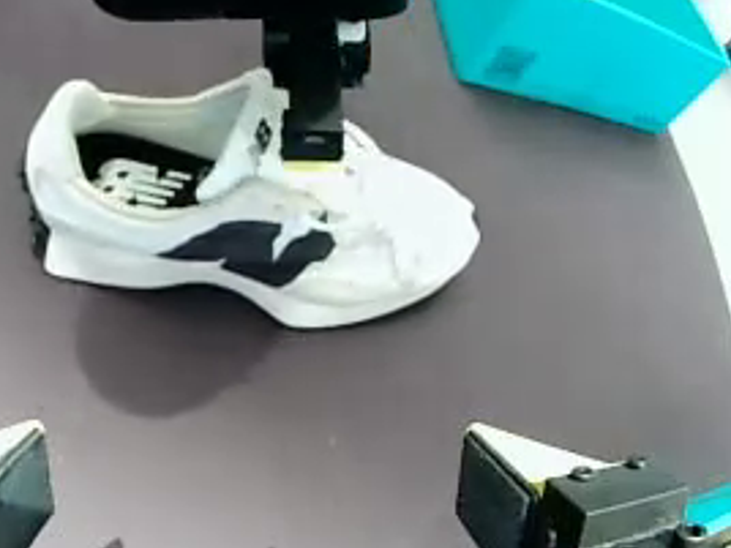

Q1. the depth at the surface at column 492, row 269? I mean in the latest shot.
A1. approx. 44.8 cm

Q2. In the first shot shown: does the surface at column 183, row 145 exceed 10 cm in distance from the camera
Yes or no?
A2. yes

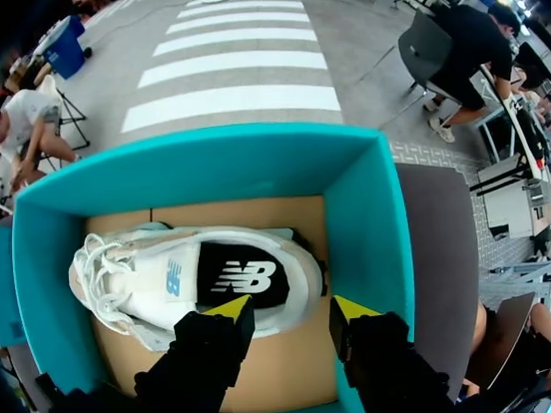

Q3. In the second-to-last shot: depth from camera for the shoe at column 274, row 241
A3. approx. 30.8 cm

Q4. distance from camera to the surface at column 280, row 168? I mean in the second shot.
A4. approx. 16.0 cm

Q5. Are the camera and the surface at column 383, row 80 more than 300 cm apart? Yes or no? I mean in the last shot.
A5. no

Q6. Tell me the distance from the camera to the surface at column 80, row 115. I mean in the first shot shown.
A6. approx. 26.4 cm

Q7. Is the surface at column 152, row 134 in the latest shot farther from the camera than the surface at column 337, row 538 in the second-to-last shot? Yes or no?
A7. yes

